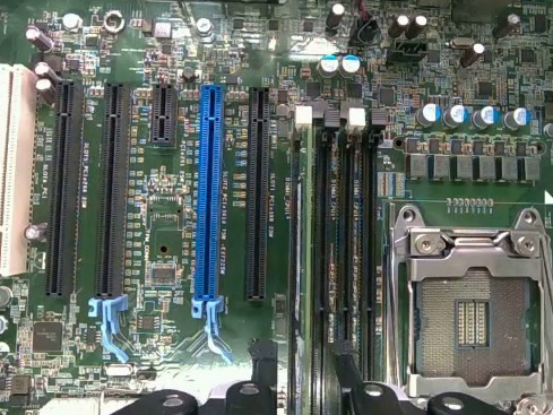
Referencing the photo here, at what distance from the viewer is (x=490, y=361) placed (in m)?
0.195

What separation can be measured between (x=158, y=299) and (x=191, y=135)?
7.3 centimetres

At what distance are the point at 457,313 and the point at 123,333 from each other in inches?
5.70

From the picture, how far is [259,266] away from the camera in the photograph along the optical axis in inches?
7.61

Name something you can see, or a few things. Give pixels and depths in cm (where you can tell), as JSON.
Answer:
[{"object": "ram", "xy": [304, 251]}, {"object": "CPU socket", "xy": [475, 310], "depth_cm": 19.6}]

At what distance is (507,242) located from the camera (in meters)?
0.197

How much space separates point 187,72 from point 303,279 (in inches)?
4.05

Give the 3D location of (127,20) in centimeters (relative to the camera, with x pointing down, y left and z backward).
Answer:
(-8.4, 6.7, -19.7)

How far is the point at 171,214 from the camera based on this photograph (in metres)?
0.195

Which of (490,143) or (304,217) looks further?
(490,143)

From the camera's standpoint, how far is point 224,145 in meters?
0.197

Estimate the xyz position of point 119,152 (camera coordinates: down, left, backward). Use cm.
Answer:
(-2.4, 6.8, -19.1)

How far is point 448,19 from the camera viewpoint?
0.203m

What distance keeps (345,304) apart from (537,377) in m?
0.090

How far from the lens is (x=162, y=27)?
7.73 inches

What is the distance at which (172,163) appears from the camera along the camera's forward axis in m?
0.196
